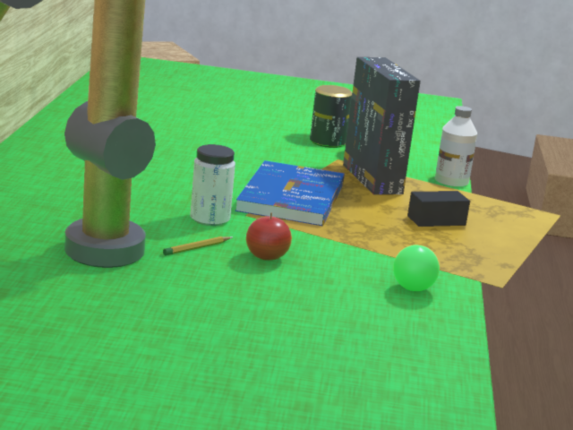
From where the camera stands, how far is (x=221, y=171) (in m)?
1.73

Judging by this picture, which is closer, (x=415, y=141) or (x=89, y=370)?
(x=89, y=370)

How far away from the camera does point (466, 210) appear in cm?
187.3

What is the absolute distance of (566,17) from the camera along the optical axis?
4.92m

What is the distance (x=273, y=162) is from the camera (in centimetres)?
202.4

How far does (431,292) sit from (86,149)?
534 millimetres

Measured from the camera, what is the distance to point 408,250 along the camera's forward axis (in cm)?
159.7

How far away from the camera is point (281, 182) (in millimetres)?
1930

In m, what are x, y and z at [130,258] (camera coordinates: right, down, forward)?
(-0.223, 0.062, 1.594)

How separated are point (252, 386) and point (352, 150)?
2.727 ft

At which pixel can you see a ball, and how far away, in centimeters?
[416, 268], 158.0 centimeters

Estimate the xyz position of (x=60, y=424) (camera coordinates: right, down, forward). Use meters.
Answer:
(-0.244, 0.226, 1.205)

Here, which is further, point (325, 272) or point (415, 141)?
point (415, 141)

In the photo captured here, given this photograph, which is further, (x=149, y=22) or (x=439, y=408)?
(x=149, y=22)

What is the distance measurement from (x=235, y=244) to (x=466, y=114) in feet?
1.87

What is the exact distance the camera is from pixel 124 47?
58.87 inches

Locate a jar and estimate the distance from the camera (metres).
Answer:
(212, 184), 1.738 metres

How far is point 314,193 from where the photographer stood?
1.89 meters

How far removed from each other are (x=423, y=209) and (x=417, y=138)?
51.1 cm
